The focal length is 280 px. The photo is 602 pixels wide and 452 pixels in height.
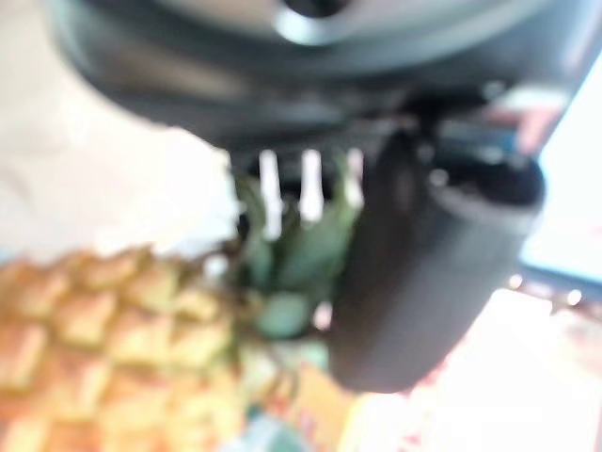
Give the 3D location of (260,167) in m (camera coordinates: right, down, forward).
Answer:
(-0.017, -0.021, 0.086)

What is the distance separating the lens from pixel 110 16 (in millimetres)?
40

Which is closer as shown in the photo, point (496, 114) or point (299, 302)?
point (496, 114)

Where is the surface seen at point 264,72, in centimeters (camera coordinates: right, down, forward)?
(-0.8, -2.7, 4.7)

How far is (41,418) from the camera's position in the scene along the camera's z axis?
2.53 inches

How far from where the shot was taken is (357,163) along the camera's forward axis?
0.225 ft

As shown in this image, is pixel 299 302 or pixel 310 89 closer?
pixel 310 89

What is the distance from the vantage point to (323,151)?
2.53 inches

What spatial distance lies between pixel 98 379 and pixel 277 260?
54 millimetres

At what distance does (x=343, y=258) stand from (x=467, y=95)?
39 millimetres

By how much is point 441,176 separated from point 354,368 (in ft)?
0.15

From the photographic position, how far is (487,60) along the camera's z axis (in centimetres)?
4.3

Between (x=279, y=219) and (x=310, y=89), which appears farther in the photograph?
(x=279, y=219)

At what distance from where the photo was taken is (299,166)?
8.8 cm

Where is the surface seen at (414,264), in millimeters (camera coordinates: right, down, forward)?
(16, 5, 47)

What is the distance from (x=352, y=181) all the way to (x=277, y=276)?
0.118ft

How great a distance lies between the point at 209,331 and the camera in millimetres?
79

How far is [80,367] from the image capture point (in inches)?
2.72

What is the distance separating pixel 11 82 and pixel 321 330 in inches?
7.03

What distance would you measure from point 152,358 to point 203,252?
1.41 inches

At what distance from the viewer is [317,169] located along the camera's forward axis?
8.9 centimetres
